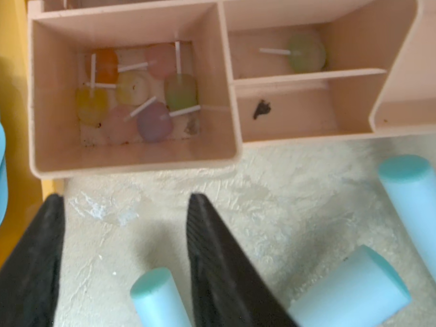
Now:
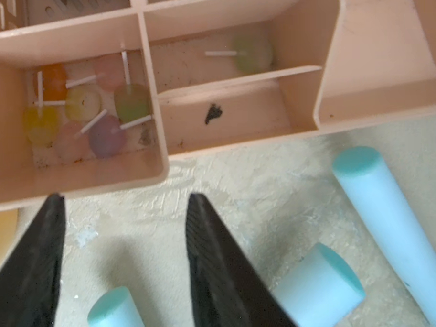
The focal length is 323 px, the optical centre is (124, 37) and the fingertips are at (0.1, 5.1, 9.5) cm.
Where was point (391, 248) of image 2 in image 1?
[433, 257]
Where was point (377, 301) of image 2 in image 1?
[412, 308]
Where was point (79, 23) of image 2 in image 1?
[154, 7]
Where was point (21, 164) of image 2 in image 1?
[72, 140]
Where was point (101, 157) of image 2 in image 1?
[147, 141]
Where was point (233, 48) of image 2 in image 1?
[286, 47]
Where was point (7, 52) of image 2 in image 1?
[77, 30]
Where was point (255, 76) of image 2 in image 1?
[312, 75]
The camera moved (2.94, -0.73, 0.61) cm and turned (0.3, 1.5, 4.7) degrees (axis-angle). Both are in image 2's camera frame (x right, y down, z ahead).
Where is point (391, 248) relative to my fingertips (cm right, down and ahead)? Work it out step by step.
Match in image 1: (433, 257)
Lens distortion: small
Without the rotation = (433, 257) rotated by (-0.3, -1.5, -4.7) degrees = (435, 229)
Shift in x = 435 - 391 = 44 px
Pixels from centre = 435 - 124 = 311 px
Depth = (focal length * move right - pixels from centre * move ahead) / shift = (323 * 2.94 - 311 * 0.61) / 44 = (949.62 - 189.71) / 44 = 759.91 / 44 = 17.3 cm
Right of the camera ~ 14.4 cm
Down from the camera ~ 10.6 cm
Offset = (right, down, depth) - fingertips = (14.4, 10.6, 17.3) - (0.1, 5.1, 9.5) = (14.3, 5.5, 7.8) cm
Between the fingers? no
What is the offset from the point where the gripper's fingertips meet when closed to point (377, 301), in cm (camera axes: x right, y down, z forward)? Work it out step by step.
Match in image 1: (412, 308)
Lens distortion: small
Without the rotation = (412, 308) rotated by (-0.3, -1.5, -4.7) degrees = (419, 281)
Shift in x = 419 - 377 = 42 px
Pixels from centre = 419 - 124 = 295 px
Depth = (focal length * move right - pixels from centre * move ahead) / shift = (323 * 2.94 - 295 * 0.61) / 42 = (949.62 - 179.95) / 42 = 769.67 / 42 = 18.3 cm
Right of the camera ~ 14.4 cm
Down from the camera ~ 14.0 cm
Offset = (right, down, depth) - fingertips = (14.4, 14.0, 18.3) - (0.1, 5.1, 9.5) = (14.3, 8.9, 8.8) cm
Between the fingers? no
